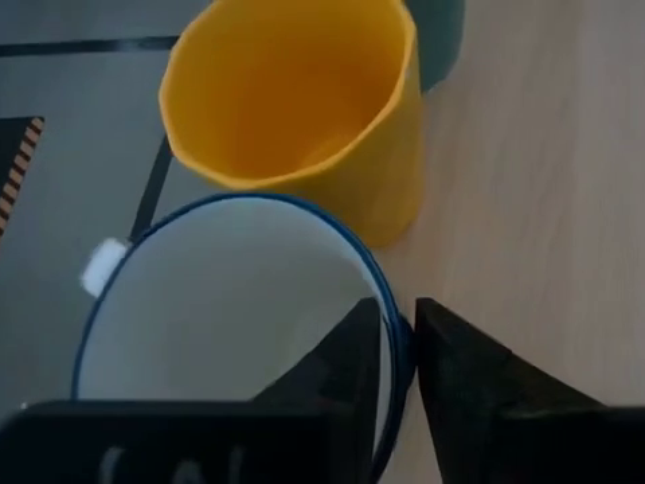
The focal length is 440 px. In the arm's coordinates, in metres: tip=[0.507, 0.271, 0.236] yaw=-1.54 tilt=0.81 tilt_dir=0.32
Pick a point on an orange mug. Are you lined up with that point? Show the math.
Orange mug: pixel (294, 94)
Where the gripper would land if it went straight down: (448, 370)
Error right in the picture ≈ -0.050 m
Error up in the picture ≈ 0.111 m
Picture right, in the arm's axes = (cos(yaw), sin(yaw)) = (cos(-1.54), sin(-1.54)) = (0.031, -1.000)
Picture up, in the arm's axes = (-sin(yaw), cos(yaw)) = (1.000, 0.031)
Move = error right × picture right + error up × picture up = -0.050 × (0.031, -1.000) + 0.111 × (1.000, 0.031) = (0.109, 0.053) m
New position = tip + move = (0.507, 0.271) + (0.109, 0.053) = (0.616, 0.324) m
Distance to move = √(0.109² + 0.053²) = 0.121 m
Lined up (within 0.02 m)? 0.121 ≥ 0.02, so no
